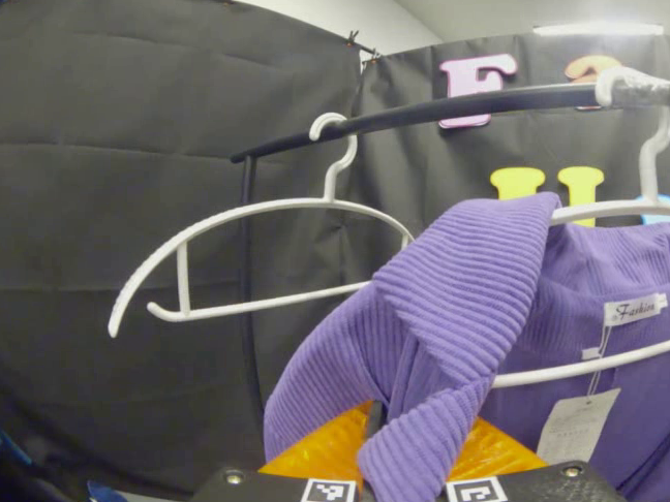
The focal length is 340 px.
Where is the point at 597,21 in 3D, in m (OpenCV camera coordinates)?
(2.253, -2.400, 1.518)

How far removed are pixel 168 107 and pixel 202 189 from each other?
0.290m

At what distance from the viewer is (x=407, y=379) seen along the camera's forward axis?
0.389 ft

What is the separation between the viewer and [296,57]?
1047 mm

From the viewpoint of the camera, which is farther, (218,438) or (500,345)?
(218,438)

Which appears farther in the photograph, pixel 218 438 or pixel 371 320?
pixel 218 438

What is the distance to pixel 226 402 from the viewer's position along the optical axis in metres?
0.916

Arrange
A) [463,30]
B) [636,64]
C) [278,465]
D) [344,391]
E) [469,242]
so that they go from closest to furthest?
[278,465], [469,242], [344,391], [636,64], [463,30]

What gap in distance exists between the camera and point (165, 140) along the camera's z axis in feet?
2.526

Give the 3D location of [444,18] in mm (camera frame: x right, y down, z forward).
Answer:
(884, -2423, 2175)

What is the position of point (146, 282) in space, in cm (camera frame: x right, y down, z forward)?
(-50.1, 9.8, 76.6)

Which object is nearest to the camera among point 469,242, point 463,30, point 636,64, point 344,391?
point 469,242

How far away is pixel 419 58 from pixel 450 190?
0.701 metres

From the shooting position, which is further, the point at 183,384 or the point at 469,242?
the point at 183,384

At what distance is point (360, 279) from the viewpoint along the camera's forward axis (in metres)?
1.051

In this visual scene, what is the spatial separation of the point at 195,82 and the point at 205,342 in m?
0.861

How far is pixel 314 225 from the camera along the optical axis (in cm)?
105.3

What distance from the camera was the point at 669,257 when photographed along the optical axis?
0.463 ft

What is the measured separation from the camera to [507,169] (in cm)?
89.1

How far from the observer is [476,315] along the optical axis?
0.308ft

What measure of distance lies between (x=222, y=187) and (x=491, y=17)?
9.742 ft

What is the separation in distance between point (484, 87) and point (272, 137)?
0.757 metres

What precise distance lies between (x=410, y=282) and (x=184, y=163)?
879 millimetres
